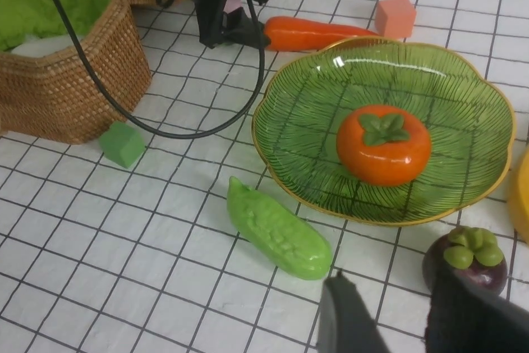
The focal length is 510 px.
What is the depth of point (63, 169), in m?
0.607
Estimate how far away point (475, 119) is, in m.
0.536
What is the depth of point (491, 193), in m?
0.496
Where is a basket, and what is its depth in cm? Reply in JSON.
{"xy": [49, 104], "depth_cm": 56.5}
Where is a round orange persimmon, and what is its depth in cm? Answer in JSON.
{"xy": [382, 135], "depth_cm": 48.8}
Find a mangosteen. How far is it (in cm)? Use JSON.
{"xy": [465, 251], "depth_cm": 40.4}
